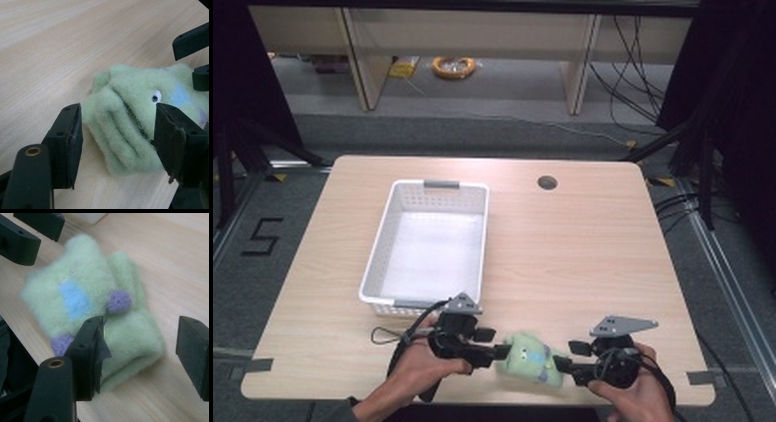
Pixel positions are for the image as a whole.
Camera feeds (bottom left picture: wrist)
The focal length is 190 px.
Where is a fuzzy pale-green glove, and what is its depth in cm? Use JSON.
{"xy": [97, 305], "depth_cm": 12.6}
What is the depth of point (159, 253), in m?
0.181
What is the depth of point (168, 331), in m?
0.144
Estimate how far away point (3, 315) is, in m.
0.199
